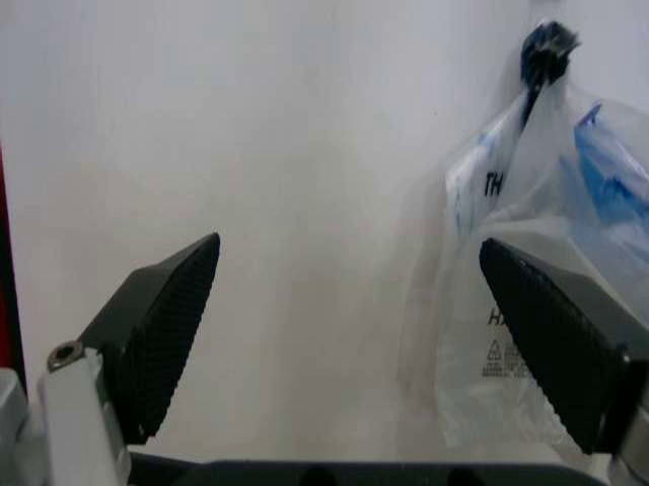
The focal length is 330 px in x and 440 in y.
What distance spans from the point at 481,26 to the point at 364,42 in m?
0.161

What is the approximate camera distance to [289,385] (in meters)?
0.559

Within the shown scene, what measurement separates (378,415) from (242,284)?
284 millimetres

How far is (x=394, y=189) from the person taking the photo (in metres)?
0.493

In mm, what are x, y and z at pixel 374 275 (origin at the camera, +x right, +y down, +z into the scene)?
(82, 35, 518)

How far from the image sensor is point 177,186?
1.668ft

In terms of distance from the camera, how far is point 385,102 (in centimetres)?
47.3

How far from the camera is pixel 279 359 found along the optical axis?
55.1 centimetres

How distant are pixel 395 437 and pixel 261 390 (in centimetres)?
24.1

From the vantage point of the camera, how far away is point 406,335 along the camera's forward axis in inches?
20.72

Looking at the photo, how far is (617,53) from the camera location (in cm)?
45.1

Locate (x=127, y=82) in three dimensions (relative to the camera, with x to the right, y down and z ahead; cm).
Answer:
(-29.1, -18.3, 48.5)

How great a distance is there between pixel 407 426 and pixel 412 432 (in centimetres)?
1.3

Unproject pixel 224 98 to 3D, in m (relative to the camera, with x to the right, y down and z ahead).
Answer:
(-0.144, -0.163, 0.482)

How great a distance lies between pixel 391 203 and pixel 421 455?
336mm

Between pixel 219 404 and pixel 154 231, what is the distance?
24.7 centimetres

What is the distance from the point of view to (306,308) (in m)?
0.533

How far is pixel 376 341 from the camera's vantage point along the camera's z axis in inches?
21.14
